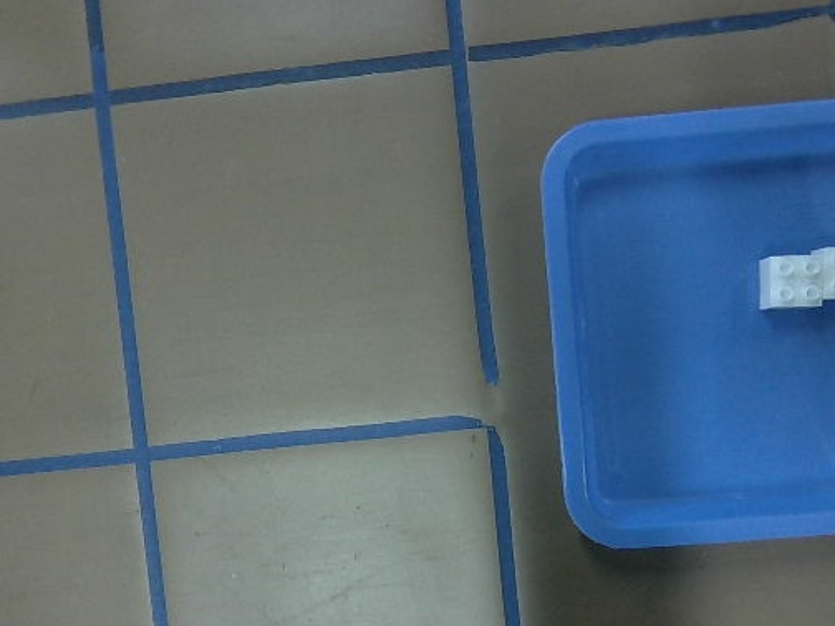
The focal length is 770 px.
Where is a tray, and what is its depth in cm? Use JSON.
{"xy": [721, 419], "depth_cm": 50.3}
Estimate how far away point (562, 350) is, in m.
0.472
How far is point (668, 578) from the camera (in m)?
0.509
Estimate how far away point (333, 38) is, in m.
0.505
